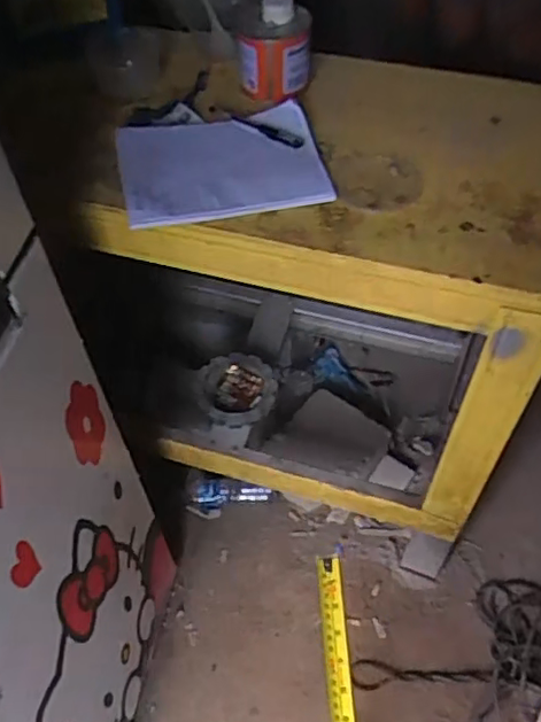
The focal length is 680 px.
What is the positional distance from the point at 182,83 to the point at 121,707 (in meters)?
0.952

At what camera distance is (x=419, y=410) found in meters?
1.587

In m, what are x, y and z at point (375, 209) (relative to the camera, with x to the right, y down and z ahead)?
(0.120, -0.175, 0.798)

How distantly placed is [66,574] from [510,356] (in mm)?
587

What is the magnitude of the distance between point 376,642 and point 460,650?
152 millimetres

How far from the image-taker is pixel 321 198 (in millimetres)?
812

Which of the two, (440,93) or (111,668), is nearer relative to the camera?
(440,93)

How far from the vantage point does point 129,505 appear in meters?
0.988

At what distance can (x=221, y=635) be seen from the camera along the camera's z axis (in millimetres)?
1281

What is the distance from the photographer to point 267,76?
91.7 centimetres

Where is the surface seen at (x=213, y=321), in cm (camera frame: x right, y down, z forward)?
(-13.0, -8.7, 152.3)

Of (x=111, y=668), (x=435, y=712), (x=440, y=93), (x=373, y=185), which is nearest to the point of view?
(x=373, y=185)

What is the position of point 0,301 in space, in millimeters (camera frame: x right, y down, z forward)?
(-246, -54, 609)

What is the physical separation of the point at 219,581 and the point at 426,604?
0.405 m

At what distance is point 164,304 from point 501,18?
0.806m

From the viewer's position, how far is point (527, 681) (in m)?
1.210

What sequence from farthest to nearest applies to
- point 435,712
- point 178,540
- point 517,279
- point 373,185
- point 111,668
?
point 178,540 > point 435,712 > point 111,668 > point 373,185 > point 517,279

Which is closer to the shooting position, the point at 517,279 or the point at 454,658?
the point at 517,279

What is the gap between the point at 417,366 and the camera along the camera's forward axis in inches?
62.72

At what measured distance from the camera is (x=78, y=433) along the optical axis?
791mm

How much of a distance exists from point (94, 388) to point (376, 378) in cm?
91.2

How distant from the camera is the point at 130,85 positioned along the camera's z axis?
3.050ft

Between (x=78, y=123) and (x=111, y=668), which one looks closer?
(x=78, y=123)
